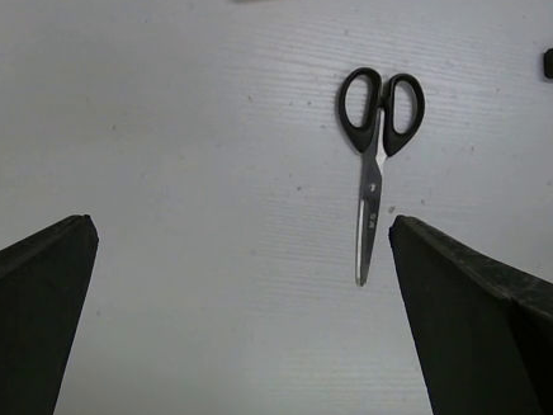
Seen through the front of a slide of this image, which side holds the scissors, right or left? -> right
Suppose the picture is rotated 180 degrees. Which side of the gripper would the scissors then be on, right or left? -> left
